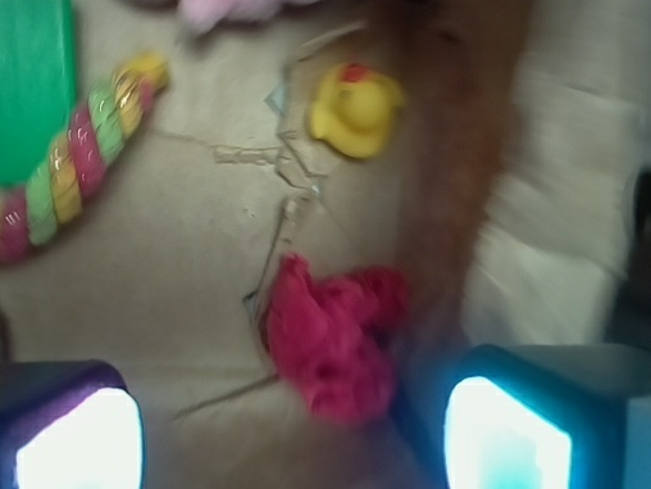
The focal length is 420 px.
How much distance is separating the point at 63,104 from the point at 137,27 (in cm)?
3.9

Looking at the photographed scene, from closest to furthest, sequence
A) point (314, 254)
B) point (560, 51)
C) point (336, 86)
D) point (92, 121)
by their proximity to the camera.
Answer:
point (560, 51)
point (92, 121)
point (336, 86)
point (314, 254)

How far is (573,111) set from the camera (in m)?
0.078

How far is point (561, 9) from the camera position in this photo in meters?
0.077

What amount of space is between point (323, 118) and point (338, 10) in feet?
0.125

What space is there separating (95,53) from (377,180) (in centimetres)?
11.3

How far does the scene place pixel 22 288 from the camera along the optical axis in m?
0.138

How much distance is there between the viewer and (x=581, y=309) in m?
0.090

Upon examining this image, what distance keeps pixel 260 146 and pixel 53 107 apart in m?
0.072

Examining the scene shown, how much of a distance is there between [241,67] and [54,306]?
4.38 inches

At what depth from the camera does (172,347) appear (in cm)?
16.6

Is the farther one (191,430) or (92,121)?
(191,430)

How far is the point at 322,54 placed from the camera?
15.0 centimetres

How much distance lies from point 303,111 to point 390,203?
5.2 cm

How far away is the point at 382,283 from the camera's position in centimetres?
15.4

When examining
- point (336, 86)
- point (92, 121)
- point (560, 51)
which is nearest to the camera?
point (560, 51)

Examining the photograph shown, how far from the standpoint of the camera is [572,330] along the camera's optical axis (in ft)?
0.297

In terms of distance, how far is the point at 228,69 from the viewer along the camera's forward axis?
148 millimetres

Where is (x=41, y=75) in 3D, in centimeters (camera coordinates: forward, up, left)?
(11.4, 5.1, 8.4)

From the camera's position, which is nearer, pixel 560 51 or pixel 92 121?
pixel 560 51

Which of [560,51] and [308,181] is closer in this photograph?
[560,51]

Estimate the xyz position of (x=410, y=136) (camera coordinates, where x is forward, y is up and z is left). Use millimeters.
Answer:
(168, 42, -33)

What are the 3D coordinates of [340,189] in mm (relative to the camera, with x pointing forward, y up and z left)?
(172, 22, -6)
